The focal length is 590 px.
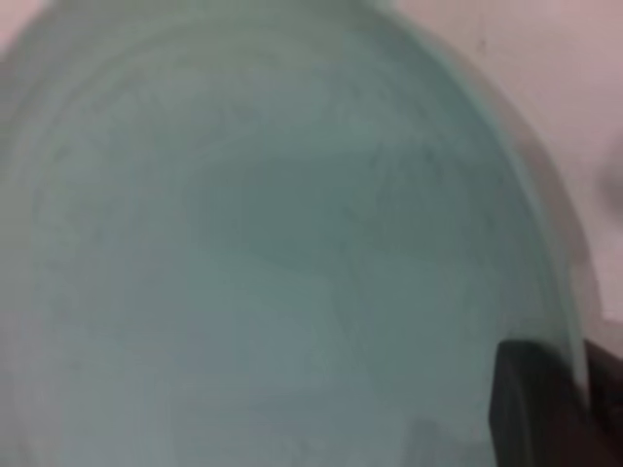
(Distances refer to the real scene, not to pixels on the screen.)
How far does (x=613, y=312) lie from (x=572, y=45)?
0.201 feet

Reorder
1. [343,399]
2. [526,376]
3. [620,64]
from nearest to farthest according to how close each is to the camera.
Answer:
1. [526,376]
2. [620,64]
3. [343,399]

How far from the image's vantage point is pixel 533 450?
0.288ft

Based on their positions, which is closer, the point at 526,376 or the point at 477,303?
the point at 526,376

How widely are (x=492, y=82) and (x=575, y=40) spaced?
20mm

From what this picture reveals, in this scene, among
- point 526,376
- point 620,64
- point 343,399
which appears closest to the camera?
point 526,376

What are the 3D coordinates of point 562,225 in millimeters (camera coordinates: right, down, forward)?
(58, -3, 136)

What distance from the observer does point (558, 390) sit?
4.03 inches

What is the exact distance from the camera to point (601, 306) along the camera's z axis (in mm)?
134

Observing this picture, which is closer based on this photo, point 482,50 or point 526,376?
point 526,376

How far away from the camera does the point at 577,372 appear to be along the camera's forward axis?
10.9 centimetres

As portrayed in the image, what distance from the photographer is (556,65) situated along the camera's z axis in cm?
13.7

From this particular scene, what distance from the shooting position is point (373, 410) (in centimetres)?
15.0

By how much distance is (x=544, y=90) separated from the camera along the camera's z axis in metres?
0.139

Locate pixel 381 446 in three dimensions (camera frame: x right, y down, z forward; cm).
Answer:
(1.9, 5.2, 14.9)

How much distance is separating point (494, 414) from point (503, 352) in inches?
0.66

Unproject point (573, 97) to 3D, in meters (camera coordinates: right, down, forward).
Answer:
(0.061, -0.032, 0.136)

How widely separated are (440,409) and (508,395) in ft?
0.096

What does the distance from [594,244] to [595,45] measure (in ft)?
0.147

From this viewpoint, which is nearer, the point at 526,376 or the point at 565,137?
the point at 526,376

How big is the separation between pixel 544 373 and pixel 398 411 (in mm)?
47

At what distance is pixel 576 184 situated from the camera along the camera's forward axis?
136 mm

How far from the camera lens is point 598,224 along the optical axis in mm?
135
